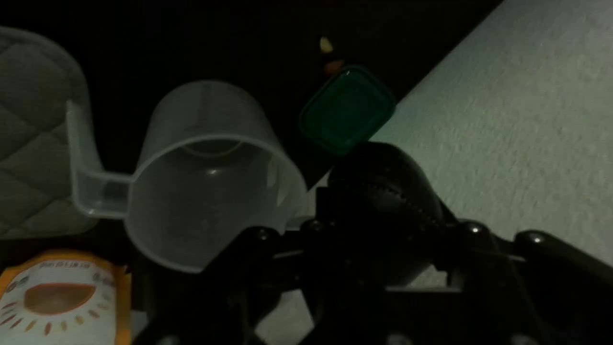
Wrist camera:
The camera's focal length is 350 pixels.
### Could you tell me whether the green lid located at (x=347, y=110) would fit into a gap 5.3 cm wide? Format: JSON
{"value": false}

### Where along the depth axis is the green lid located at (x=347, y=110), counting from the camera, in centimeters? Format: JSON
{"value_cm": 37.0}

